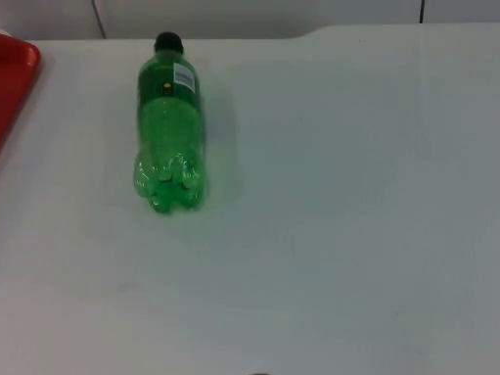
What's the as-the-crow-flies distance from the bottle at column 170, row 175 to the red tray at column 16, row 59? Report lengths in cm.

32.6 cm

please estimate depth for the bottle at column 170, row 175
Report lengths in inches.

20.2 in

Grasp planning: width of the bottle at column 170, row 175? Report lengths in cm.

6.0 cm

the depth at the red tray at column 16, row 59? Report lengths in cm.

69.7 cm

